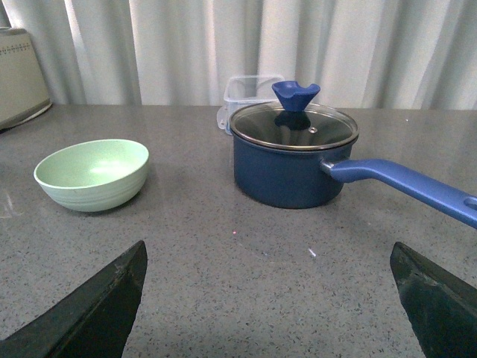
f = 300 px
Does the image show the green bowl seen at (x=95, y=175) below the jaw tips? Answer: nope
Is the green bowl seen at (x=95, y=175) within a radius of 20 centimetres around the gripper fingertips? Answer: nope
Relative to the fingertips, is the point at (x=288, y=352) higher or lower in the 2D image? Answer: lower
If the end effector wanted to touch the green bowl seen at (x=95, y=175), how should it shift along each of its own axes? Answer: left 21.9 centimetres; down 13.8 centimetres; forward 30.2 centimetres
